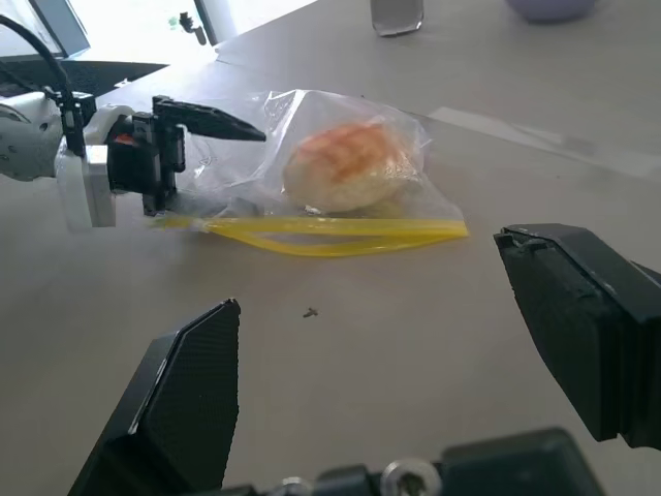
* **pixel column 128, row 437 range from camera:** 6 centimetres
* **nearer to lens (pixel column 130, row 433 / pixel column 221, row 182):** pixel column 130, row 433
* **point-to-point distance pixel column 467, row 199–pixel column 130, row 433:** 23 centimetres
